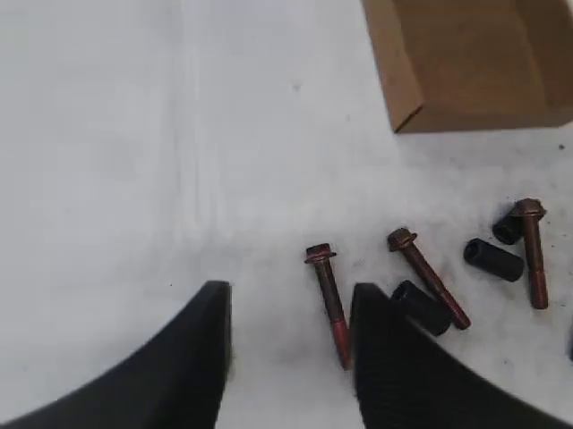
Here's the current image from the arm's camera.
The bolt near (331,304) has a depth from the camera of 25.7 centimeters.
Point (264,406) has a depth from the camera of 24.5 centimeters.
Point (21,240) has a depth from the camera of 24.6 centimeters.
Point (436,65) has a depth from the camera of 35.0 centimeters.
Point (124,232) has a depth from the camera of 25.8 centimeters.
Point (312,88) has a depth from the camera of 31.9 centimeters.
